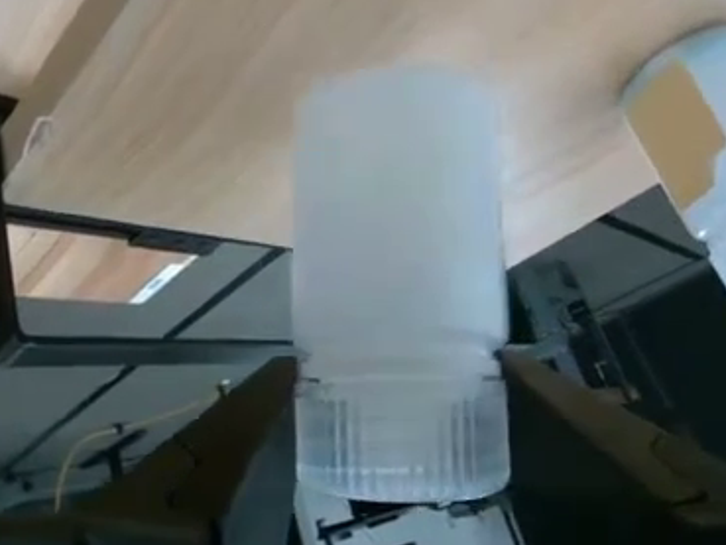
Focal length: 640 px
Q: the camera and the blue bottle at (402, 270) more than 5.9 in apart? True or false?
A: False.
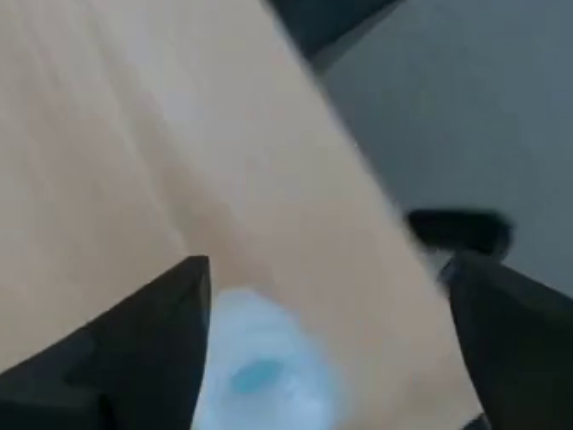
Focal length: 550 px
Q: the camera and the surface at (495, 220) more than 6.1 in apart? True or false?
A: True.
